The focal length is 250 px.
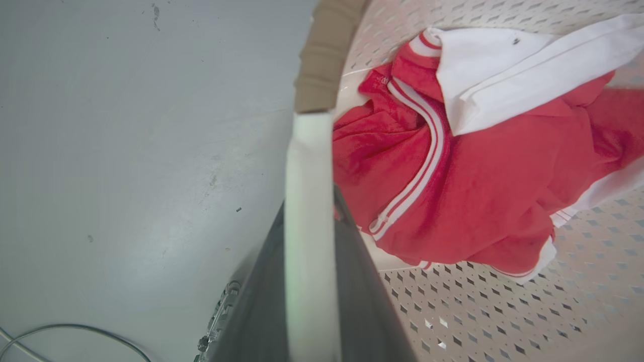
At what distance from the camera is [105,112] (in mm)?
377

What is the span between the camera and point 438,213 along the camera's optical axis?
0.668 feet

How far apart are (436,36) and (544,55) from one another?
0.083 meters

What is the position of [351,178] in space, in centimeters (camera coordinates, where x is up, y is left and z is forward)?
(-0.4, -2.8, 22.7)

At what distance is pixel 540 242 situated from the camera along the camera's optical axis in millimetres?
200

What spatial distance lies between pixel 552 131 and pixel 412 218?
0.131 m

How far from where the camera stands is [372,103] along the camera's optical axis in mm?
232

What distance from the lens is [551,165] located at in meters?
0.186

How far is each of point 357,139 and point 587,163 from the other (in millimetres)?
193

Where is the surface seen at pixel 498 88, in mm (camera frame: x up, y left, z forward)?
(65, -135, 182)

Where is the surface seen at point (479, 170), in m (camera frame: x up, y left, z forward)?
(0.003, -0.126, 0.194)

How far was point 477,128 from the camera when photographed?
192 mm

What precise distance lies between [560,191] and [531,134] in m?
0.060

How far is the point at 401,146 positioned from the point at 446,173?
46 mm

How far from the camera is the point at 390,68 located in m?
0.218

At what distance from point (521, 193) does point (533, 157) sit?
0.100 feet

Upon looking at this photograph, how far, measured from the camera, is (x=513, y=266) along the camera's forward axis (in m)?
0.201

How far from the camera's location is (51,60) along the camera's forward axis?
1.238 feet
